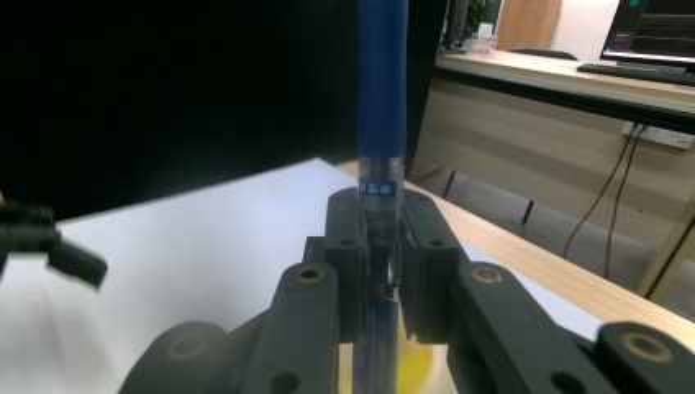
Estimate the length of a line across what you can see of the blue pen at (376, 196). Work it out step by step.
Physical size ~ 1.0 cm
Edge pixels: (359, 196), (402, 197)
Apparent size = sqrt((402 - 359)**2 + (197 - 196)**2) = 43 px
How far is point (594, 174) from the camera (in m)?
1.279
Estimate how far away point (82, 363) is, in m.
0.261
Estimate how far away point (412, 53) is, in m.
1.191
